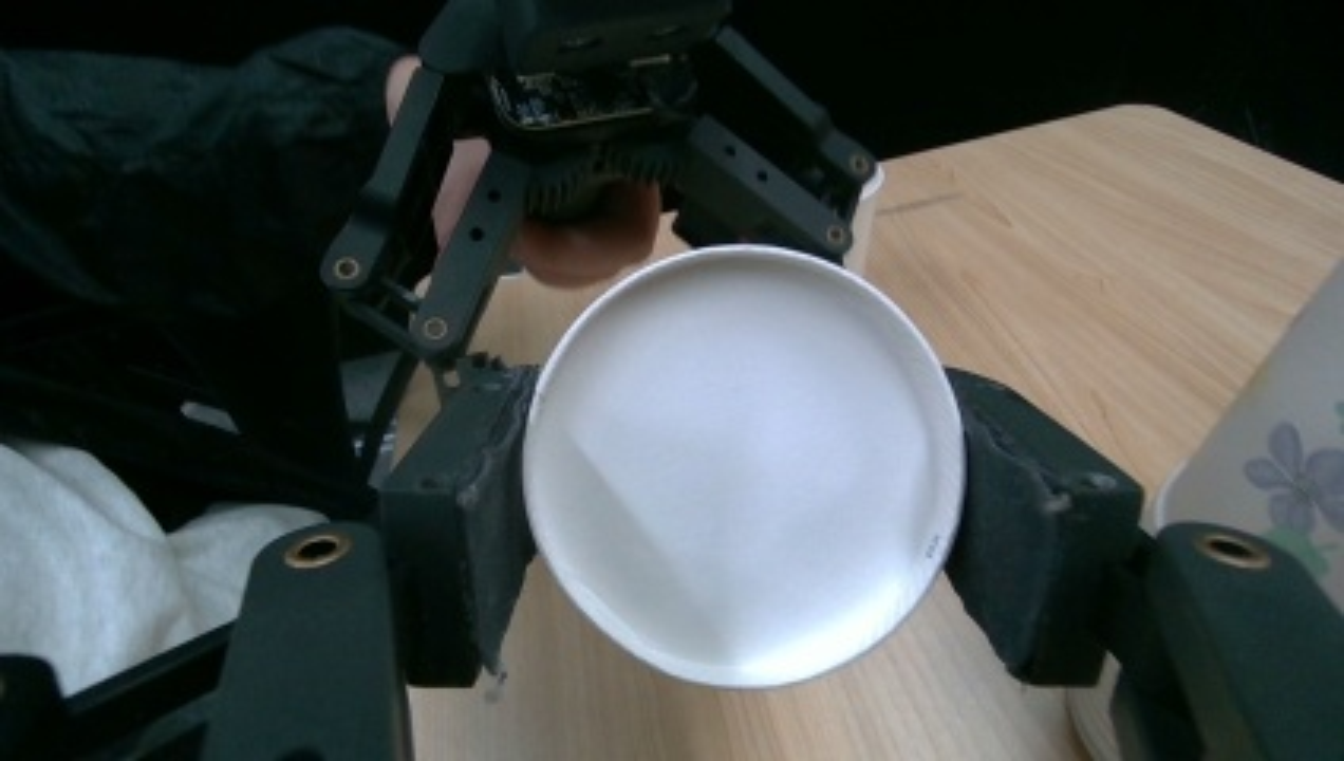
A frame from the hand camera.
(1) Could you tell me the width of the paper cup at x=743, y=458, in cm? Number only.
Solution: 5.6
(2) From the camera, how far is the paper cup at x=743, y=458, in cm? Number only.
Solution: 9.1
